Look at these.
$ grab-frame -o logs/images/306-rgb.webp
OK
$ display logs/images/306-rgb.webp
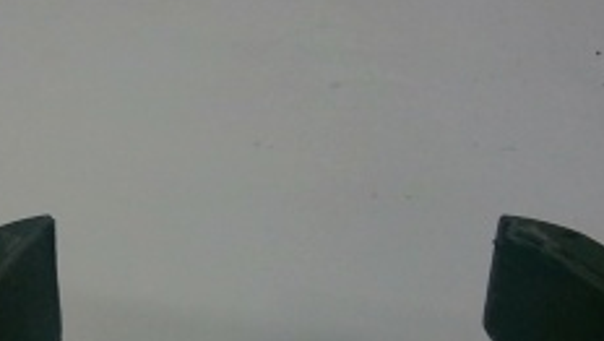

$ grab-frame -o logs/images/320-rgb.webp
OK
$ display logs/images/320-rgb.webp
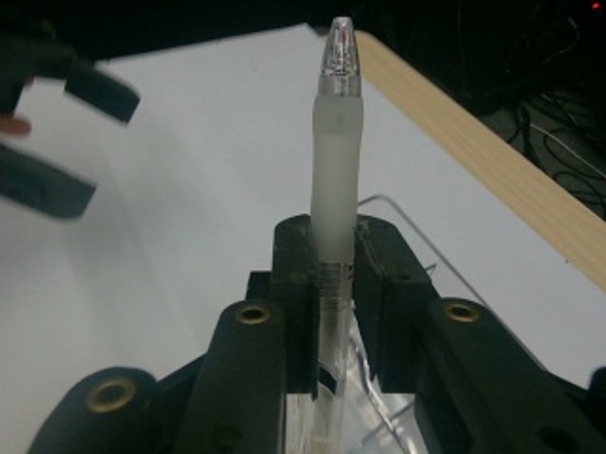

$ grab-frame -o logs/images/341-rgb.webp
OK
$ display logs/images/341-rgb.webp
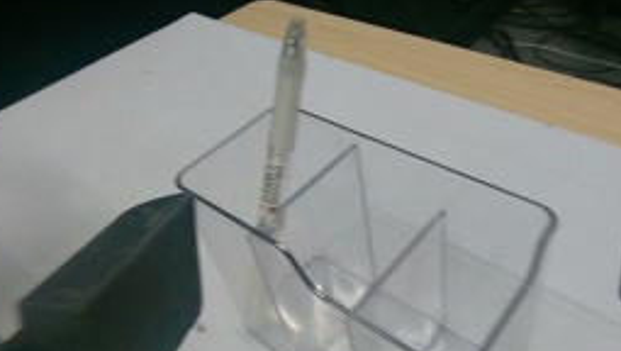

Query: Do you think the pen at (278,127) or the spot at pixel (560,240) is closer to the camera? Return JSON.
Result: {"estimate": "pen at (278,127)"}
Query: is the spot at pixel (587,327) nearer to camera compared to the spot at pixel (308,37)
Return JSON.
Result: {"estimate": true}
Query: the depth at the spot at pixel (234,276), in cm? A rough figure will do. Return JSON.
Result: {"estimate_cm": 22}
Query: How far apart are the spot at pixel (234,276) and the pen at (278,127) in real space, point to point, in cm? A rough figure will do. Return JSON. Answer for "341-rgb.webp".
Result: {"estimate_cm": 6}
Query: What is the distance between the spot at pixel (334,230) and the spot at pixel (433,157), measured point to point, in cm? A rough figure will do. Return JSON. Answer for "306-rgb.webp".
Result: {"estimate_cm": 5}
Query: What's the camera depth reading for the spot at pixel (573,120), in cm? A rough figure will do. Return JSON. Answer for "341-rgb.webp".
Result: {"estimate_cm": 38}
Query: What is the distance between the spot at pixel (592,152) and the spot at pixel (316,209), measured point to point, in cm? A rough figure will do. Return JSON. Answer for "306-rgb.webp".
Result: {"estimate_cm": 11}
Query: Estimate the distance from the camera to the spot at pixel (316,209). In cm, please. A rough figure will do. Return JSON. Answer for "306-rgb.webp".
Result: {"estimate_cm": 21}
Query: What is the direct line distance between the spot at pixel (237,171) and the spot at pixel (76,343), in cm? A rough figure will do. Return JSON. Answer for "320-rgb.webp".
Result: {"estimate_cm": 18}
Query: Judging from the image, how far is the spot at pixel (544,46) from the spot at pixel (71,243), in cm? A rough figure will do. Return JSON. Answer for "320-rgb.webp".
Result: {"estimate_cm": 177}
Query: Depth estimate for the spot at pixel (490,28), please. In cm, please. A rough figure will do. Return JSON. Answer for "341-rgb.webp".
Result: {"estimate_cm": 171}
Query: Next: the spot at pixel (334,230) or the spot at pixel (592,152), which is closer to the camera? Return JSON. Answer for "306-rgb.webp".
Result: {"estimate": "spot at pixel (334,230)"}
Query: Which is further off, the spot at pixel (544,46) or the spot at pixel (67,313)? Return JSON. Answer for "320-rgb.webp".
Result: {"estimate": "spot at pixel (544,46)"}
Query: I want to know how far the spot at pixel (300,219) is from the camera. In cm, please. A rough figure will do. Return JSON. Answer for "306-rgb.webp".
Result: {"estimate_cm": 21}
